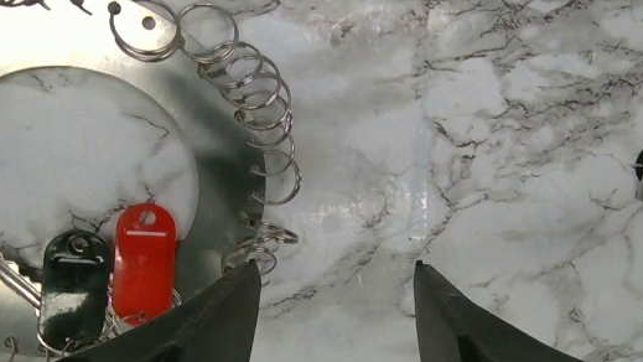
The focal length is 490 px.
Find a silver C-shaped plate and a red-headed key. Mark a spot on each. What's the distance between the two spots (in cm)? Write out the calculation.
Silver C-shaped plate: at (24, 37), depth ≈ 16.0 cm
Red-headed key: at (145, 227), depth ≈ 19.0 cm
Gap across the image ≈ 7.0 cm
Depth gap = 19.0 − 16.0 = 3.0 cm
Total distance = √(gap across the image² + depth gap²) = √(7.0² + 3.0²) = 7.6 cm
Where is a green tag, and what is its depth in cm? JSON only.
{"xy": [76, 269], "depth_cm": 18.1}
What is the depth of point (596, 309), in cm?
30.0
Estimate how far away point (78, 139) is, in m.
0.177
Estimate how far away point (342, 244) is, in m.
0.227
